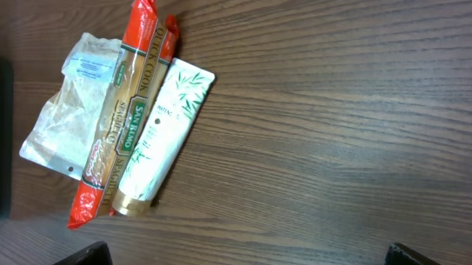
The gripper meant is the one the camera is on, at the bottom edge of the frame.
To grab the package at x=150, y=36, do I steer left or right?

Left.

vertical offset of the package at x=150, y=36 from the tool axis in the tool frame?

Up by 6 centimeters.

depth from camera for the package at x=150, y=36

About 33 centimeters.

